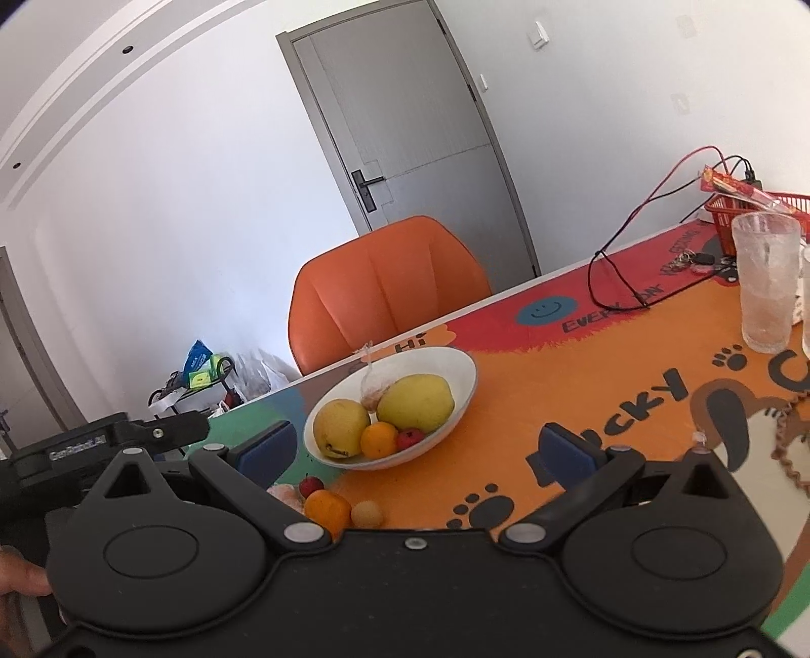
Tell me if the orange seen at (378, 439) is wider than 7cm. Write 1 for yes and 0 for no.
0
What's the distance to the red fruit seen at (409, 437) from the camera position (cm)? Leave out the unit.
34.0
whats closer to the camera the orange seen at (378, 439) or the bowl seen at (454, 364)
orange
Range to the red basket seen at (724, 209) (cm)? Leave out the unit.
41.6
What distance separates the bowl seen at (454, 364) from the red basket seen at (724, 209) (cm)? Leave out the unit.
49.2
